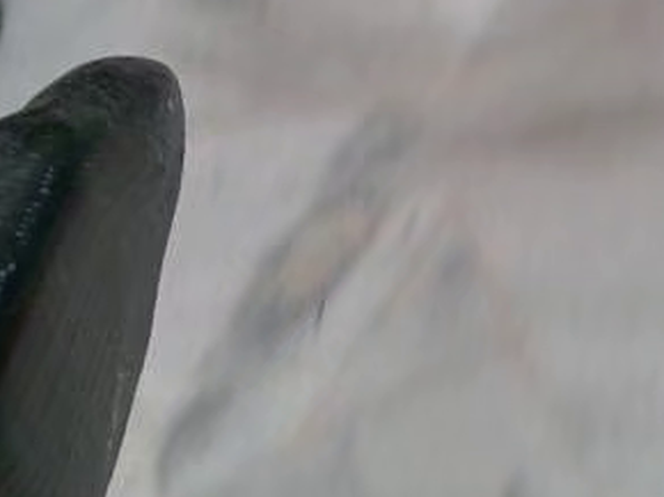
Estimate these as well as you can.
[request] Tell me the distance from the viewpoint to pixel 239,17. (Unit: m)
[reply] 0.967 m
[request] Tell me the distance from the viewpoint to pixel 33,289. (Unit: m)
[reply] 0.062 m
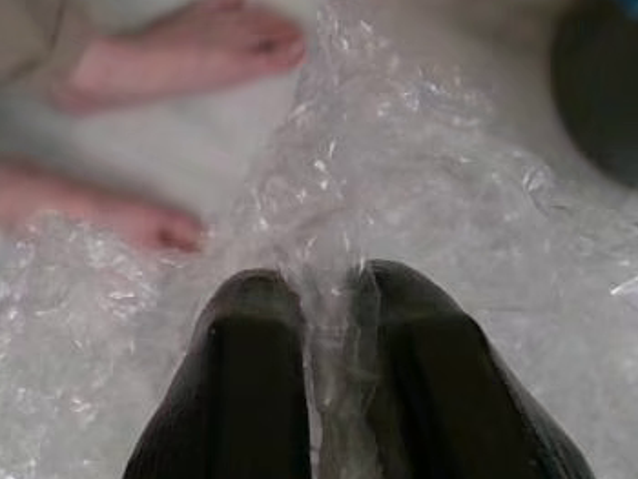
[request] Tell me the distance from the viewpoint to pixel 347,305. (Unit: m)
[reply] 0.097 m
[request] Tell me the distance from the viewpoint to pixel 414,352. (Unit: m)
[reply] 0.072 m
